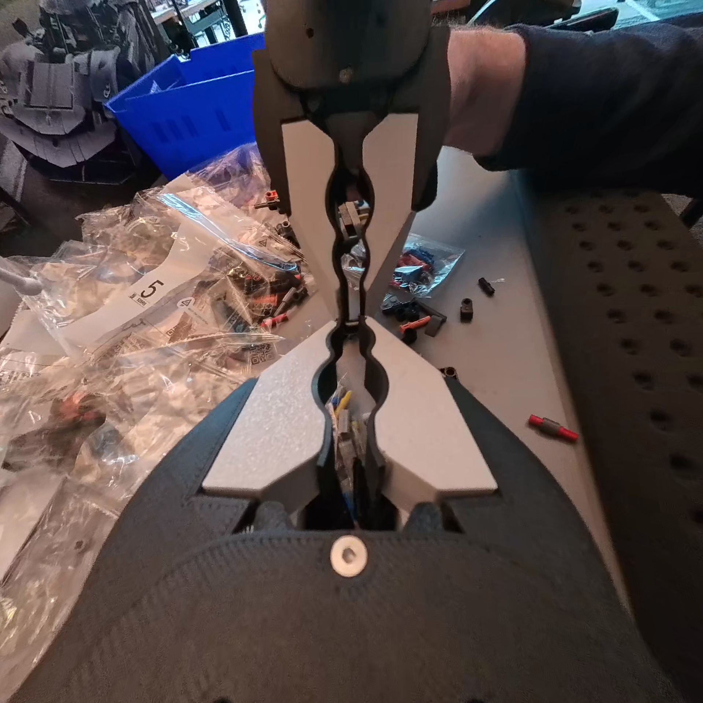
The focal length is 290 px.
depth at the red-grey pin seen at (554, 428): 0.162 m
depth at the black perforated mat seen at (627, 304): 0.179 m
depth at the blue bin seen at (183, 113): 0.367 m
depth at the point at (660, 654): 0.111 m
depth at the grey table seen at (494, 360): 0.198 m
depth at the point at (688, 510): 0.123 m
